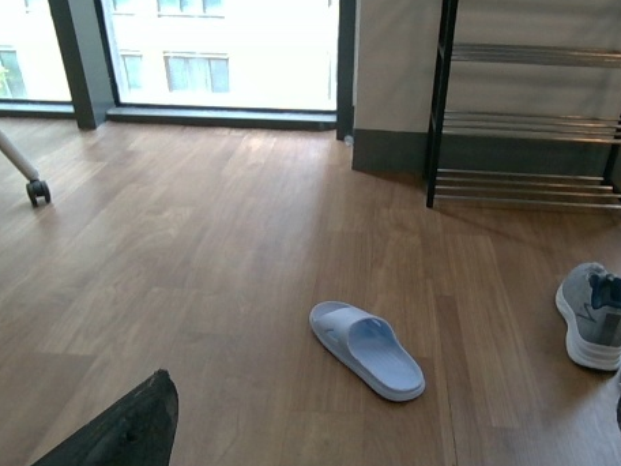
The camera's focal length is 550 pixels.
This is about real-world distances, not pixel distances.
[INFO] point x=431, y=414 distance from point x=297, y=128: 1.29 meters
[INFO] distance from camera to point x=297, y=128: 1.85 meters
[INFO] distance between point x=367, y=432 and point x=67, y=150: 1.38 meters
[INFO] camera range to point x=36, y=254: 1.15 meters
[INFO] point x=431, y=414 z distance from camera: 0.73 meters
